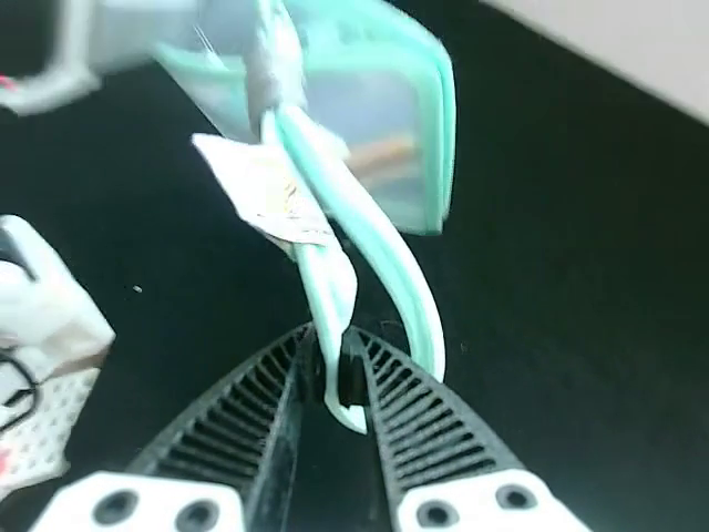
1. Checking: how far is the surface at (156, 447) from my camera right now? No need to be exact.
Maybe 9 cm.
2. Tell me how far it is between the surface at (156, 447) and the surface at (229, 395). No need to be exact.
~2 cm
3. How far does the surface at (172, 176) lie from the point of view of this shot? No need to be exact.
41 cm.
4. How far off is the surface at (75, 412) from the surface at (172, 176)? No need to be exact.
Roughly 19 cm.
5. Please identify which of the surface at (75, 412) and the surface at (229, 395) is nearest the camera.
The nearer one is the surface at (229, 395).
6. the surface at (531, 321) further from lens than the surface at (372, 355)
Yes
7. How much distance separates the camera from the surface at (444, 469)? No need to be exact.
Roughly 9 cm from the viewpoint.
